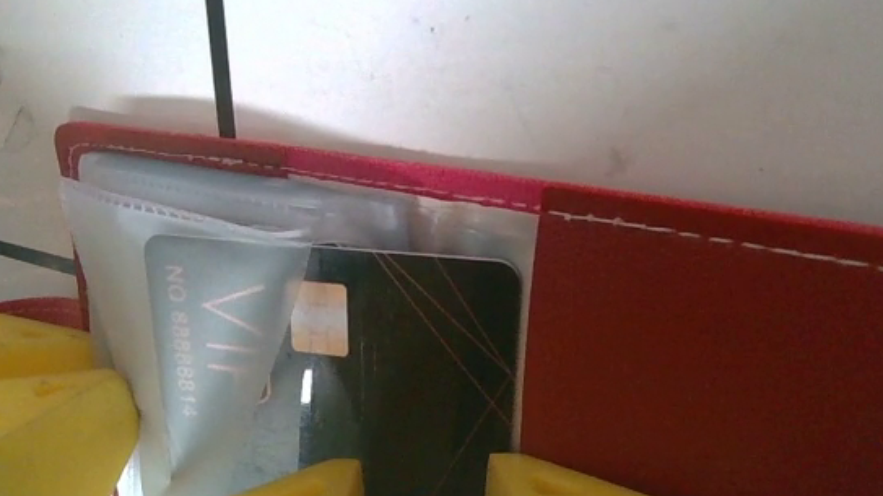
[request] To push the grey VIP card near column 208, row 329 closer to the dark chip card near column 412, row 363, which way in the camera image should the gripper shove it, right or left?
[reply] right
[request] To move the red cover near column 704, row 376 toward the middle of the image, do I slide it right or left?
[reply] left
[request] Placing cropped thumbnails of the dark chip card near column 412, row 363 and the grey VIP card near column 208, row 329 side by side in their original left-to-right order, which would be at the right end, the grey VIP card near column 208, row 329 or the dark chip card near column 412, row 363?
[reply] the dark chip card
